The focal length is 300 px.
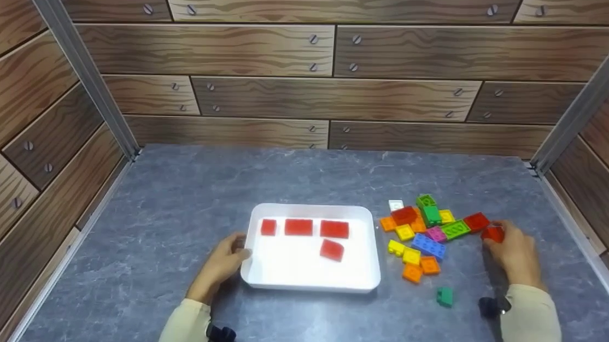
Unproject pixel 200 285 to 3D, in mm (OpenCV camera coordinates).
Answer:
(-177, 193, 511)

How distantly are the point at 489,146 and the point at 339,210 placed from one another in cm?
48.6

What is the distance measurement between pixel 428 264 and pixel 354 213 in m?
0.179

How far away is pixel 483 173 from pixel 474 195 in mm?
94

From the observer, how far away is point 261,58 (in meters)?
0.681

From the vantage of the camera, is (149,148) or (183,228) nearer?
(183,228)

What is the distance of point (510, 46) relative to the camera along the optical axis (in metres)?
0.631

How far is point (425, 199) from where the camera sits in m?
0.720

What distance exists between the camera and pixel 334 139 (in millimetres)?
851

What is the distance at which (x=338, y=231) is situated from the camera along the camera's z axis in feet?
2.203

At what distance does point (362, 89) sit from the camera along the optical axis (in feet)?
2.373

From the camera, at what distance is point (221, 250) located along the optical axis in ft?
1.878

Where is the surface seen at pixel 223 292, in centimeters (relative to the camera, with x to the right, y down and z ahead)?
(-16.0, 24.0, 59.9)

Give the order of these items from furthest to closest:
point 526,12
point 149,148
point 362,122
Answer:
point 149,148 → point 362,122 → point 526,12

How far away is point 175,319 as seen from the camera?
1.570ft

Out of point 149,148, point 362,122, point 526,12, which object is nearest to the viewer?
point 526,12

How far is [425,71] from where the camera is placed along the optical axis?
2.227ft

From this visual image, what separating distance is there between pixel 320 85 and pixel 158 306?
0.587 meters

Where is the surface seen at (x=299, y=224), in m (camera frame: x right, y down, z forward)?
(-0.012, 0.121, 0.682)

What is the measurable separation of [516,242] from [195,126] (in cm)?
80.0

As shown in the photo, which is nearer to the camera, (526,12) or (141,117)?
(526,12)

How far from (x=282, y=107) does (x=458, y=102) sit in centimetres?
44.4

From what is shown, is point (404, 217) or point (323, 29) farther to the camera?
point (404, 217)
